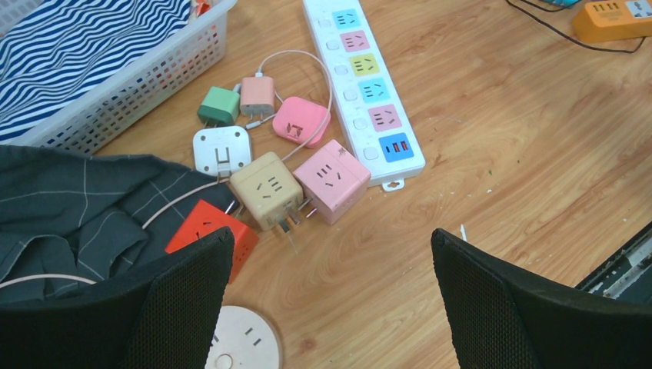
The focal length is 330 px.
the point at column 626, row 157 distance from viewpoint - 0.429 m.
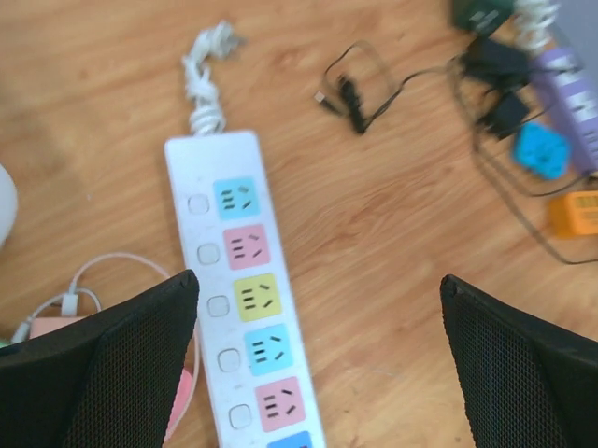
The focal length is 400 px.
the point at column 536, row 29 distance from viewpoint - 0.490 m.
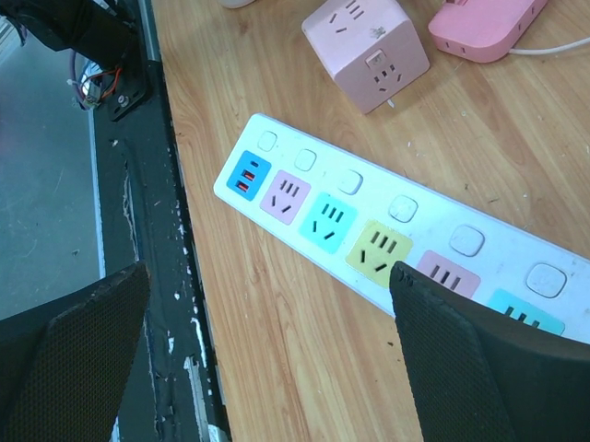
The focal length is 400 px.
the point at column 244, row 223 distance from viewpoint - 0.348 m.
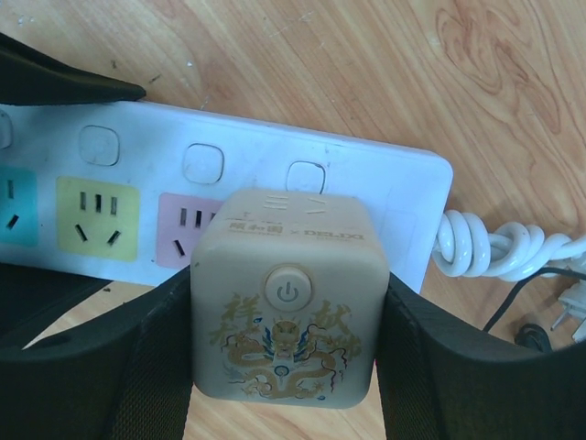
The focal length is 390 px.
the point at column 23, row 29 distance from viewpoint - 0.172 m.
